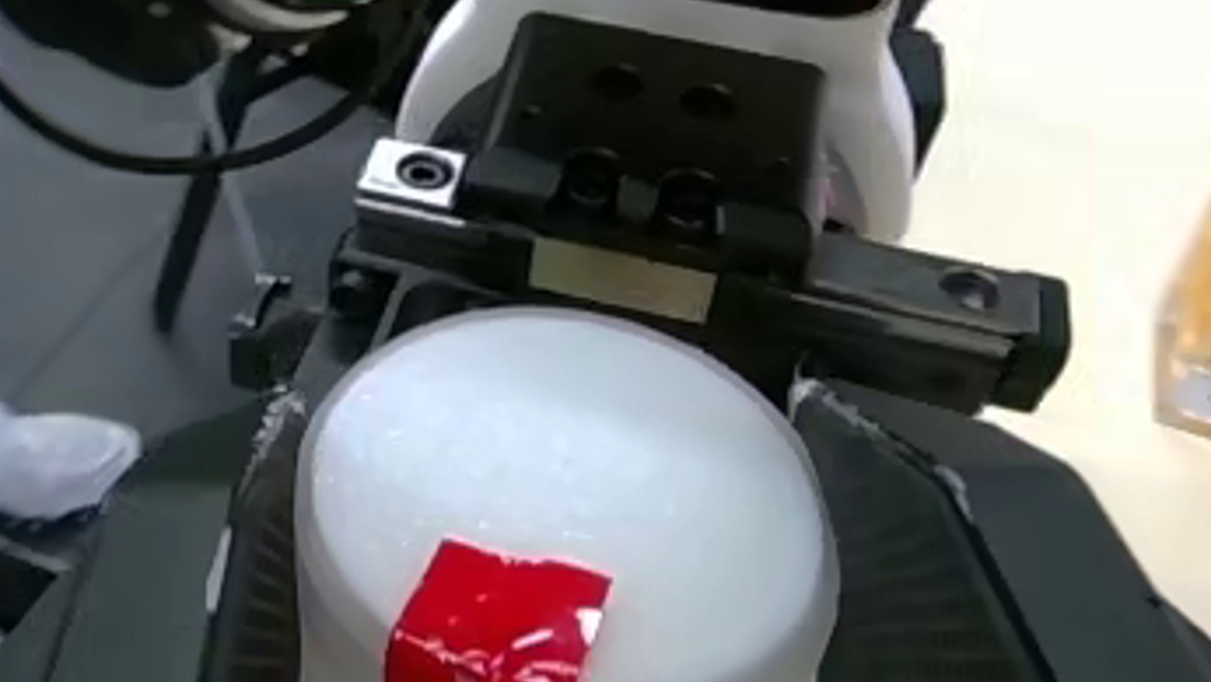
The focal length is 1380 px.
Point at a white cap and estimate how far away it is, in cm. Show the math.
Location: (544, 435)
Opposite edges: (302, 606), (834, 606)
Size in pixels = 834 - 302 = 532 px
Actual size ≈ 3.4 cm
Distance from the camera = focal length × actual size / size in pixels = 1380 × 3.4 / 532 = 8.8 cm
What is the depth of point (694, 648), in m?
0.082
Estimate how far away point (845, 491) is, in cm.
9.3
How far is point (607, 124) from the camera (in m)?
0.139
